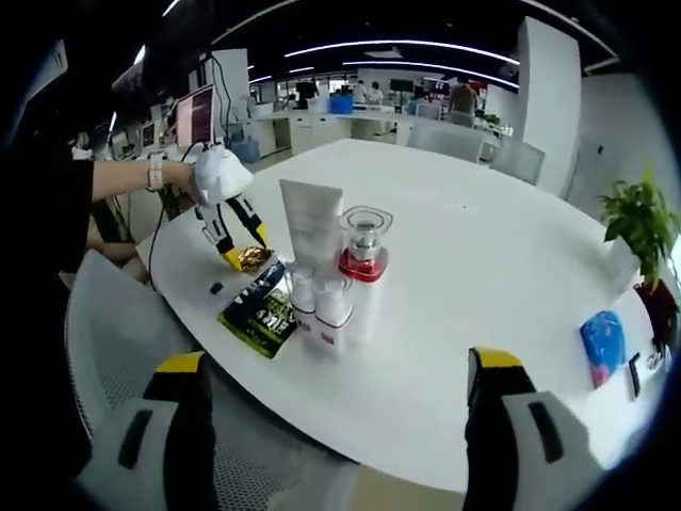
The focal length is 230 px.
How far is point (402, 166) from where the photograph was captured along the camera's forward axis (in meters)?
0.75

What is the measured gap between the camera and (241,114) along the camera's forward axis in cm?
300.9

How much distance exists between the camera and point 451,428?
0.542 feet

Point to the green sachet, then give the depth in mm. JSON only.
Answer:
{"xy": [258, 314], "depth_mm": 292}

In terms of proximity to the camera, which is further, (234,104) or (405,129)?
(234,104)

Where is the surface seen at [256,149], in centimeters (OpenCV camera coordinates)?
(-134.4, -168.8, 312.6)

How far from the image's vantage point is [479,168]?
822 millimetres

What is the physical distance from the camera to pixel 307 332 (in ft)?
0.77

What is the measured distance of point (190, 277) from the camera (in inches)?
13.73

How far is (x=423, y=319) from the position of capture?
0.925 ft

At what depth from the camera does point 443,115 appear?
2.75 meters

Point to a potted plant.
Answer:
[636,217]

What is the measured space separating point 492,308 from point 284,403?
1.042ft

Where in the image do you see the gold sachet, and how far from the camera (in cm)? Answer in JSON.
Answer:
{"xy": [255, 259], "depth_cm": 37.9}

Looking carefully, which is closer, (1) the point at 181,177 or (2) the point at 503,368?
(2) the point at 503,368

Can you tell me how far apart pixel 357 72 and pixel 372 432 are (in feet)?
20.51

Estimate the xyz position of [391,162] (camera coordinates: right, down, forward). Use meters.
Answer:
(0.197, -0.355, 0.793)

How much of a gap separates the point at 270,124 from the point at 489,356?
4022 mm

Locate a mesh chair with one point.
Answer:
(117, 319)

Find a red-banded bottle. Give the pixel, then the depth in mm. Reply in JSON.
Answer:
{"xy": [365, 260], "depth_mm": 180}

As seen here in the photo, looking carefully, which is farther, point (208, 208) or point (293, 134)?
point (293, 134)

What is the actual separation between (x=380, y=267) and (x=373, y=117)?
257.4 centimetres

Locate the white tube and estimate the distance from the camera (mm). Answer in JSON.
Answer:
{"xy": [313, 222], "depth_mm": 183}
